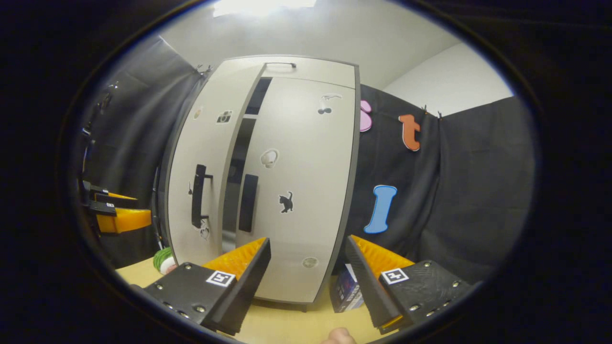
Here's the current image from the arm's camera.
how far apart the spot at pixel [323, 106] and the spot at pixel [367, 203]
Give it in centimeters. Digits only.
65.7

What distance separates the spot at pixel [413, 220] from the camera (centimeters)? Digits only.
79.4

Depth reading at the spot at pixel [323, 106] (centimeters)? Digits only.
38.8

